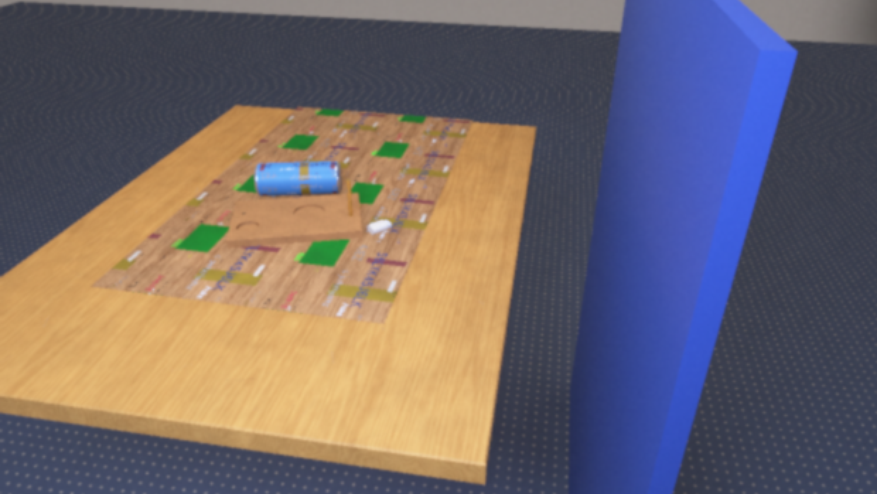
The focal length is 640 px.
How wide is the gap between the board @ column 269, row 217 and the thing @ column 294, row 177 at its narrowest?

1.0 cm.

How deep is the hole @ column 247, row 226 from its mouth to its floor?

0.5 cm.

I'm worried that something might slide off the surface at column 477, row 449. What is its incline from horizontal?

0 deg.

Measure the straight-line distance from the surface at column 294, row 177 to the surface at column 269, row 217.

8.9 cm.

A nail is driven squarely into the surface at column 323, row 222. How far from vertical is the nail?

3 deg.

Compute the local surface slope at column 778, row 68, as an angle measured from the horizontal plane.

90 deg.

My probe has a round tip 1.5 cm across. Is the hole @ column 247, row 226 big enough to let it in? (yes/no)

Yes.

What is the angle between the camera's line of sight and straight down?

58 deg.

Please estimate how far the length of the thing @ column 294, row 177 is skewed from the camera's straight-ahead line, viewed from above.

86 deg.

